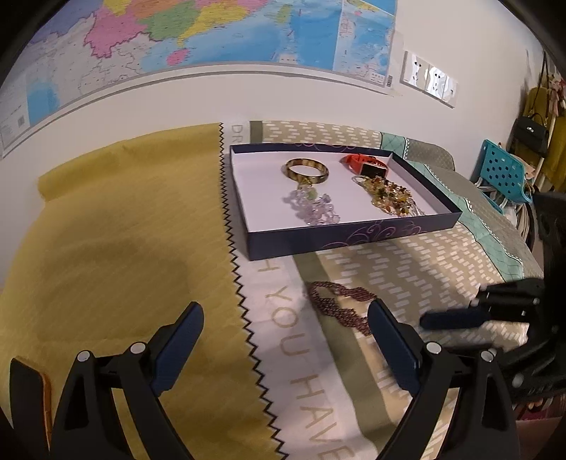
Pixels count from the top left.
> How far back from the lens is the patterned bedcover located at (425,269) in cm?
Roughly 19.2 cm.
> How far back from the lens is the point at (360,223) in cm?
Roughly 18.1 cm.
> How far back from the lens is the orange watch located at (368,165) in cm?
Roughly 29.4 cm.
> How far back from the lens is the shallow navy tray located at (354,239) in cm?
Roughly 19.7 cm.
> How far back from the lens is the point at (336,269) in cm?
Roughly 18.3 cm.
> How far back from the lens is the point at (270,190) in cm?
Roughly 25.4 cm.
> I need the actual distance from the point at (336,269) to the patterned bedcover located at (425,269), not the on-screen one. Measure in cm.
Straight line: 10.3 cm.
